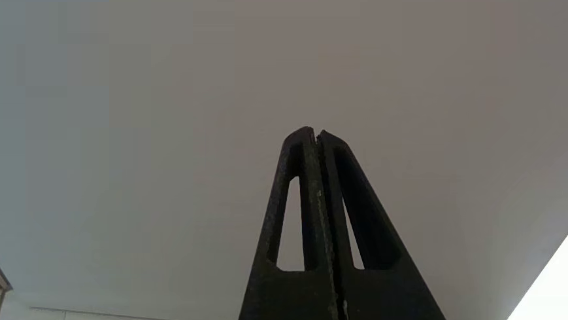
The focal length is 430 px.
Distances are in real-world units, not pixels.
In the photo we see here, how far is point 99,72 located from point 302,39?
9.54 inches

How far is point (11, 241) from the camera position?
0.74 m

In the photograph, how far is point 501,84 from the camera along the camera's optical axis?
18.14 inches

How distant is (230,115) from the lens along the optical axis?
521 millimetres

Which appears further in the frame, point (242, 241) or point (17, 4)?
point (242, 241)

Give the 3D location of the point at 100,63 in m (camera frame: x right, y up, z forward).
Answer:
(-0.212, 0.111, 0.488)

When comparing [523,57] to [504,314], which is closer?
[523,57]

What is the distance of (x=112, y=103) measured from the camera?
524mm

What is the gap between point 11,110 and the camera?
0.54 m

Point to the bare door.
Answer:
[276,50]

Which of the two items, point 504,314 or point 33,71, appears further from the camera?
point 504,314

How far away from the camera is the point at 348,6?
0.42 meters

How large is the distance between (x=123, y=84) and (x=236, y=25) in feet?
0.53

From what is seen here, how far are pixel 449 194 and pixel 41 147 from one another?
56.0 centimetres

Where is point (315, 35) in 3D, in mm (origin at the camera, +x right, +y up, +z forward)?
(33, 129, 446)

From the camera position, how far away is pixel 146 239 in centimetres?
69.7

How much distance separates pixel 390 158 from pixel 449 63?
5.57 inches

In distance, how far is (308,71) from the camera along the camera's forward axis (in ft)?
1.55
